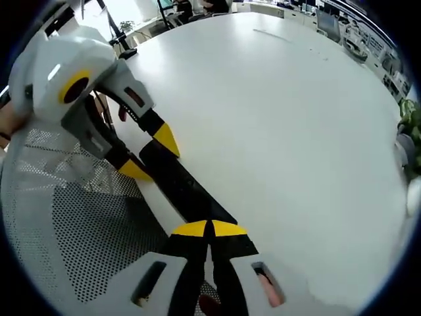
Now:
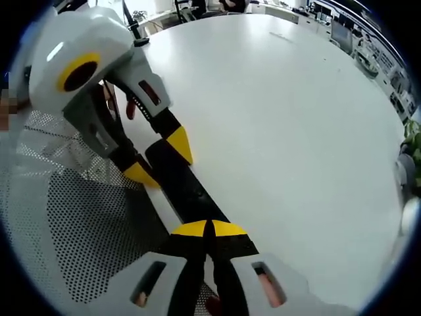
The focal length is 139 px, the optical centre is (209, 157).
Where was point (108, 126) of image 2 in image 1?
[102, 130]
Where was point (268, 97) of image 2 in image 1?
[255, 90]
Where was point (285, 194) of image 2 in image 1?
[281, 180]
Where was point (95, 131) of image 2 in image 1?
[91, 137]
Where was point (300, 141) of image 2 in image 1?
[291, 128]
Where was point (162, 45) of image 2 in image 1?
[150, 53]
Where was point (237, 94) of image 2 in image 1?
[224, 90]
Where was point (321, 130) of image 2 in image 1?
[312, 115]
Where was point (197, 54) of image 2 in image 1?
[185, 58]
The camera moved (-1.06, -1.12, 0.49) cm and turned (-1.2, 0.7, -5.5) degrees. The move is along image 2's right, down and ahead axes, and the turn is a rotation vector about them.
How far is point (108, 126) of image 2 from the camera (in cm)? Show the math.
Same point in image 1: (102, 130)
Lens distortion: too large to triangulate
Depth by eye ≈ 10.2 cm
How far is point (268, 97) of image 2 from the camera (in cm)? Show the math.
Same point in image 1: (255, 90)
Lens distortion: too large to triangulate
Depth by eye ≈ 19.3 cm
